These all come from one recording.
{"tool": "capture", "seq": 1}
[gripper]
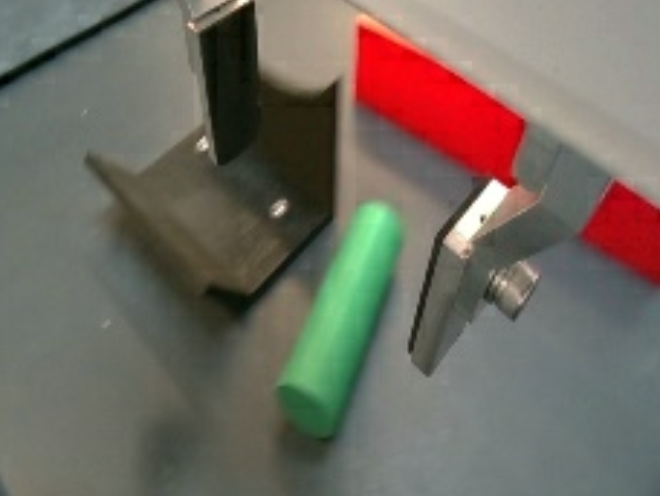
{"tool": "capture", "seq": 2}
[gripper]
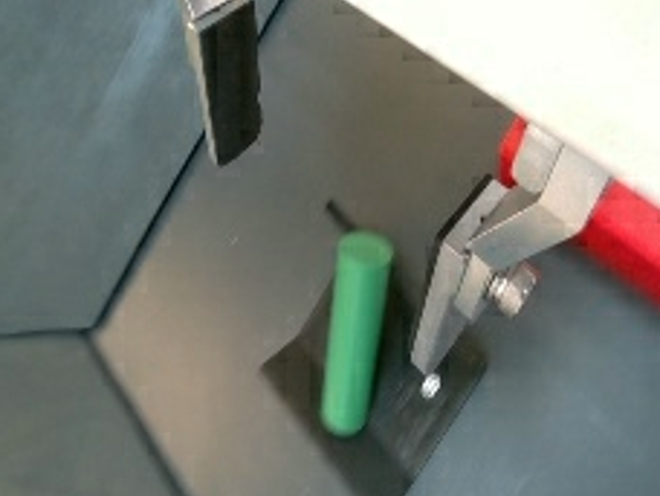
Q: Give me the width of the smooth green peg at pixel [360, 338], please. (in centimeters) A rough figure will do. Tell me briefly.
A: Roughly 3cm.
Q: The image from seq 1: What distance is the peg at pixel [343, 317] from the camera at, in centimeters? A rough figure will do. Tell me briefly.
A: Somewhere near 22cm.
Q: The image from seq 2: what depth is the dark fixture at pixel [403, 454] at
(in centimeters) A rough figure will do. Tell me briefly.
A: The dark fixture at pixel [403, 454] sits about 32cm away.
